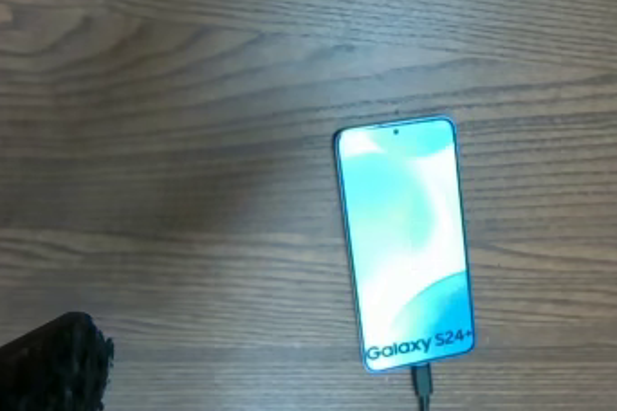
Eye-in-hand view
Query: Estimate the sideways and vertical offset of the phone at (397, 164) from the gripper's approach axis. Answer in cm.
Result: right: 0.6 centimetres and down: 10.1 centimetres
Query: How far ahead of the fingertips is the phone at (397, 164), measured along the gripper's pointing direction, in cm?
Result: 24.7 centimetres
